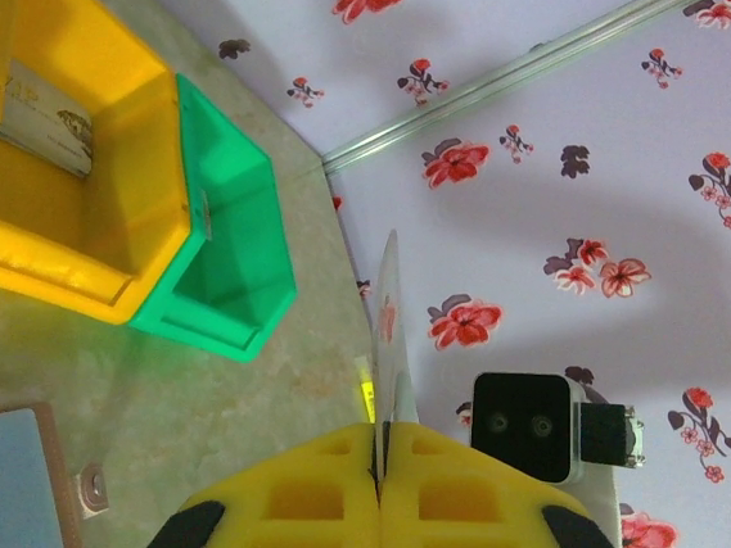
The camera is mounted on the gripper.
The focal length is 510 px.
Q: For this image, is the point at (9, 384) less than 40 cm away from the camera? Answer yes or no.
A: yes
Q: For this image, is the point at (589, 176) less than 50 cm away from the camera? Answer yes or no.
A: no
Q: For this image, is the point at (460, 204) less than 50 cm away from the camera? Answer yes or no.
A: no
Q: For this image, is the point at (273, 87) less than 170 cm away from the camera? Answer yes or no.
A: yes
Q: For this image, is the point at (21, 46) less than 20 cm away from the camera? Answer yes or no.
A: no
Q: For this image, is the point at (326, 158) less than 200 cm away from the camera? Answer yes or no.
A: yes
